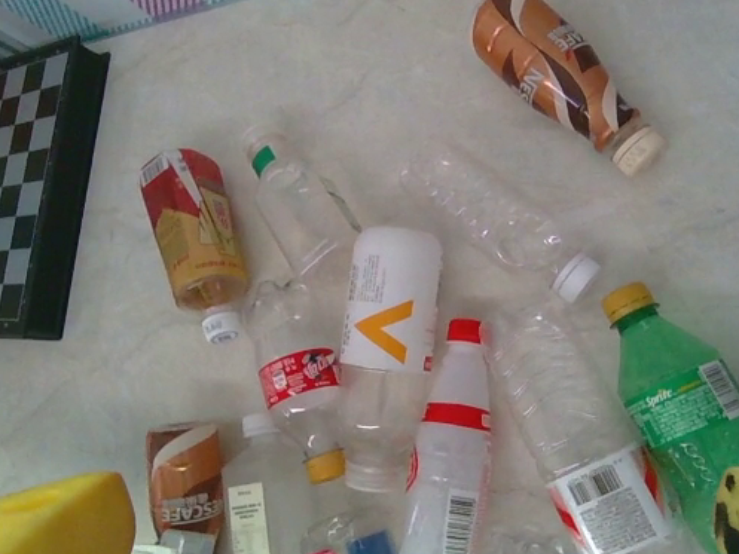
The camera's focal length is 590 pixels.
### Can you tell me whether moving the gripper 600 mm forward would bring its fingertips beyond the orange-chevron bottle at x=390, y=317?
yep

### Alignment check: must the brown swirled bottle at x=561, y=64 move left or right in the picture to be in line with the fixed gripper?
left

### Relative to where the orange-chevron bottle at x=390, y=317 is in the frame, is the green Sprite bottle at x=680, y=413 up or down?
down

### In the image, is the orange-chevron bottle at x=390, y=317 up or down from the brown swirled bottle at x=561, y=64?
down

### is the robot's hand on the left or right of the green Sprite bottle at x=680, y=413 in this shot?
left

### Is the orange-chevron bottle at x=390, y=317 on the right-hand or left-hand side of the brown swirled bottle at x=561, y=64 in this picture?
left

